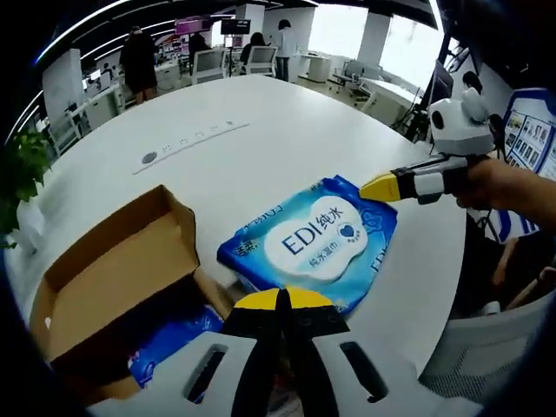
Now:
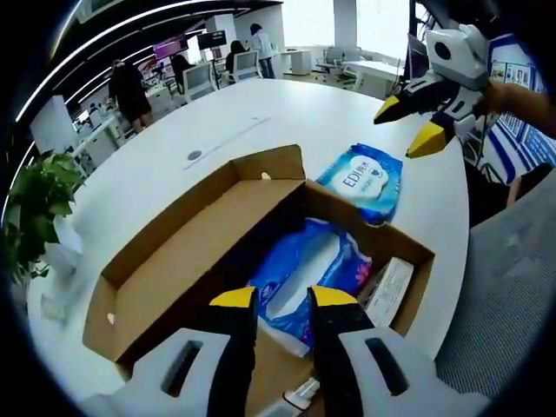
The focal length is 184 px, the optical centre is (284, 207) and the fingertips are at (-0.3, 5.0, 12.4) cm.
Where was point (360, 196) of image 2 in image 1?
[301, 275]
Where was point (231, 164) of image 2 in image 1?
[161, 190]
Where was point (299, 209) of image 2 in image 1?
[194, 295]
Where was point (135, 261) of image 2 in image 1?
[73, 270]
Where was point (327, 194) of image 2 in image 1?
[211, 298]
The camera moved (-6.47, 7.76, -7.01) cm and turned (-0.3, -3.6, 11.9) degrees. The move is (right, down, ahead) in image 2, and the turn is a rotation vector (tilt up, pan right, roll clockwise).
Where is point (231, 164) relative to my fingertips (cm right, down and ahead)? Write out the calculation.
Match in image 1: (161, 190)
Lens distortion: too large to triangulate
Depth ≈ 28.9 cm
Right of the camera ≈ -8.7 cm
Down from the camera ≈ -7.0 cm
Offset = (right, down, depth) − fingertips = (-8.7, -7.0, 28.9) − (-0.3, 5.0, 12.4) = (-8.4, -12.0, 16.5) cm
Between the fingers? no
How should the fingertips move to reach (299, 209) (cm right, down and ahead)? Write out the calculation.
Match in image 1: (194, 295)
Lens distortion: too large to triangulate
Depth ≈ 19.4 cm
Right of the camera = (x − centre x) × depth ÷ focal length = (299 − 284) × 19.4 ÷ 184 = 1.6 cm
Down from the camera = (y − centre y) × depth ÷ focal length = (209 − 207) × 19.4 ÷ 184 = 0.2 cm
Offset = (right, down, depth) − fingertips = (1.6, 0.2, 19.4) − (-0.3, 5.0, 12.4) = (1.9, -4.8, 7.0) cm
Between the fingers? no
